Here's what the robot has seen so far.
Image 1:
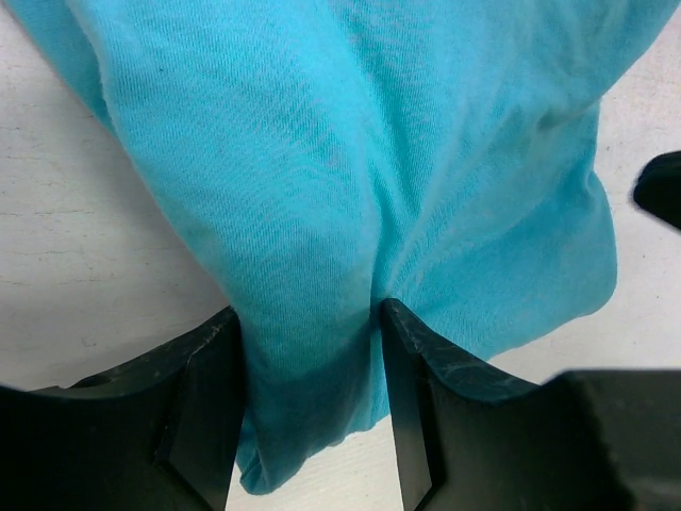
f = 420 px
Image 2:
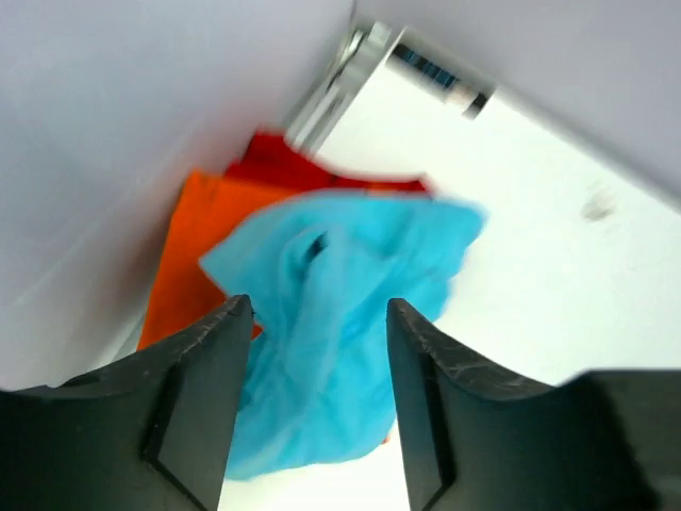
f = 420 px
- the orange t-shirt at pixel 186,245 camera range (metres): 0.295
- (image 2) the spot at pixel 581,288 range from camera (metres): 0.388
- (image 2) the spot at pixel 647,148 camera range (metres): 0.405
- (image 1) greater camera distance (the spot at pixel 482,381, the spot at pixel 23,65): spot at pixel 23,65
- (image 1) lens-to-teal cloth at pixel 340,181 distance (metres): 0.110
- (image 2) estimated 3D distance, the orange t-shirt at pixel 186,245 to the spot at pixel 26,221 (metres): 0.114
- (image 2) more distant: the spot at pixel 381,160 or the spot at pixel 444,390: spot at pixel 381,160
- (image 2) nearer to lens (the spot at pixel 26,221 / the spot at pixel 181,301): spot at pixel 26,221
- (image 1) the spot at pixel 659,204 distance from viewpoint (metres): 0.116
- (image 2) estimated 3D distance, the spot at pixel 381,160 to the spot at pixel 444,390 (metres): 0.340
